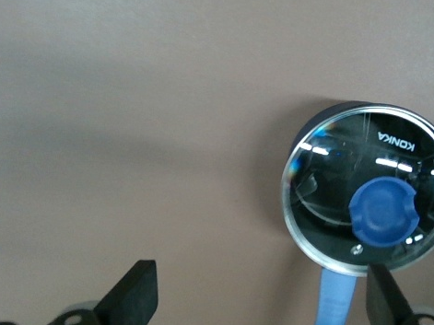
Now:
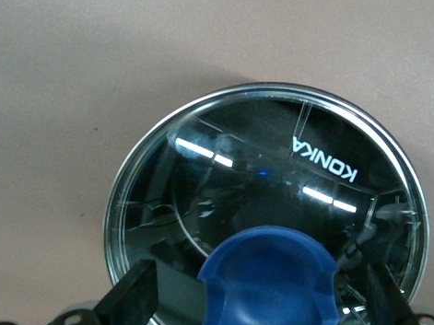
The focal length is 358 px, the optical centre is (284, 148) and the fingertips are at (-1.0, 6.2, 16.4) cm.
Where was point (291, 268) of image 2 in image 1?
[391, 199]
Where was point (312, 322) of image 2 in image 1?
[406, 222]
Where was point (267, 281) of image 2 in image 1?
[380, 205]
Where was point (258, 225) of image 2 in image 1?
[372, 178]
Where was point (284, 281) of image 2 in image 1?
[389, 206]
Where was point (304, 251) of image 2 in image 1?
[397, 189]
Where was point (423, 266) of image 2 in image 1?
out of view
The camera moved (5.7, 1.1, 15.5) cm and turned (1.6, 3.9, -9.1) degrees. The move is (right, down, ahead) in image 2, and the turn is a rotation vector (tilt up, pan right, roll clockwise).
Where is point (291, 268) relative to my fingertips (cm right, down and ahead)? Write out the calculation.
Same point in image 1: (391, 199)
Lens distortion: small
With the camera's turn undone = (391, 199) rotated by (-1.6, -3.9, 9.1) degrees = (355, 222)
Disparity in x = 355 - 291 = 64 px
Pixels from centre = 355 - 284 = 71 px
Depth = (focal length · move right - pixels from centre · move ahead) / disparity = (358 · 5.7 - 71 · 15.5) / 64 = (2040.6 - 1100.5) / 64 = 940.1 / 64 = 14.7 cm
Right of the camera = (x - centre x) · depth / focal length = (291 - 284) · 14.7 / 358 = 0.3 cm
Down from the camera = (y - centre y) · depth / focal length = (268 - 148) · 14.7 / 358 = 4.9 cm
Offset = (right, down, depth) - fingertips = (0.3, 4.9, 14.7) - (-1.0, 6.2, 16.4) = (1.3, -1.3, -1.7) cm
If I closed now, would that point be between the fingertips? maybe
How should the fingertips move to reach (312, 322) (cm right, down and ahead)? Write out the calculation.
Same point in image 1: (406, 222)
Lens distortion: small
With the camera's turn undone = (406, 222) rotated by (-1.6, -3.9, 9.1) degrees = (366, 247)
Disparity in y = 247 - 322 = -75 px
Pixels from centre = 247 - 148 = 99 px
Depth = (focal length · move down - pixels from centre · move ahead) / disparity = (358 · 1.1 - 99 · 15.5) / (-75) = (393.8 - 1534.5) / (-75) = -1140.7 / (-75) = 15.2 cm
Right of the camera = (x - centre x) · depth / focal length = (312 - 284) · 15.2 / 358 = 1.2 cm
Down from the camera = (y - centre y) · depth / focal length = (322 - 148) · 15.2 / 358 = 7.4 cm
Offset = (right, down, depth) - fingertips = (1.2, 7.4, 15.2) - (-1.0, 6.2, 16.4) = (2.2, 1.2, -1.2) cm
If I closed now, would that point be between the fingertips? maybe
